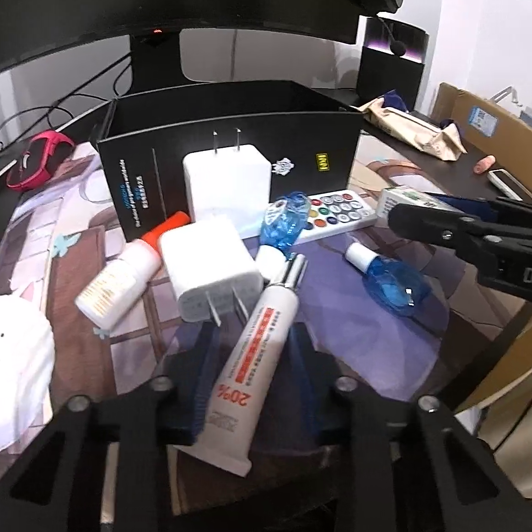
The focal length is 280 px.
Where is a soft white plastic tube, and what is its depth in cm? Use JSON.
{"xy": [242, 386], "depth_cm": 9.8}
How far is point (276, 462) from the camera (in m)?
0.090
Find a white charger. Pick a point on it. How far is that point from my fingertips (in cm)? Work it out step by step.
Where the fingertips would meet: at (253, 331), depth ≈ 13.1 cm
White charger: at (211, 268), depth ≈ 12.7 cm
Forward = object depth - fingertip depth = 12.7 - 13.1 = -0.4 cm
Right of the fingertips ≈ -1.9 cm
Down from the fingertips ≈ -3.0 cm
Distance = √(forward² + right² + down²) = √((-0.4)² + (-1.9)² + (-3.0)²) = 3.6 cm
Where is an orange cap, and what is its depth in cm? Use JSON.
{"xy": [155, 233], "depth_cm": 15.1}
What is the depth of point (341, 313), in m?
0.143
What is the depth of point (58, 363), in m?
0.112
